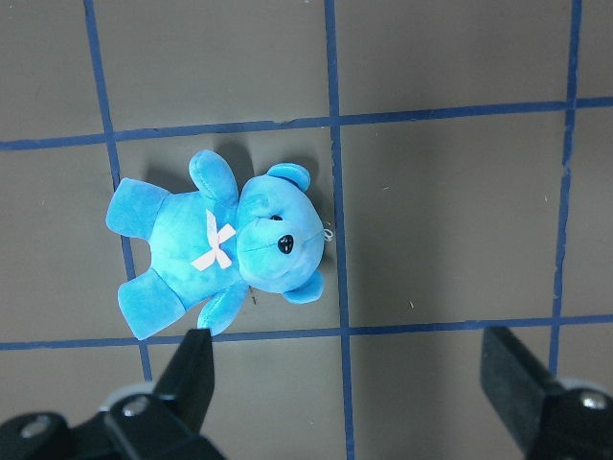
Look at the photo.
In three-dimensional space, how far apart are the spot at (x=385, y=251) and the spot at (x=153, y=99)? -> Close to 11.6 inches.
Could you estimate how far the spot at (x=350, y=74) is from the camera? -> 17.8 inches.
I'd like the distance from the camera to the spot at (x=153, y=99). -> 18.2 inches, roughly.
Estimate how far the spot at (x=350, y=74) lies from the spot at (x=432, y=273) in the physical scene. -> Around 9.0 inches, point to point.
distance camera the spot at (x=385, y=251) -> Somewhere near 19.0 inches.
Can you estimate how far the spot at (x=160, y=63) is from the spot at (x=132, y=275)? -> ~9.1 inches
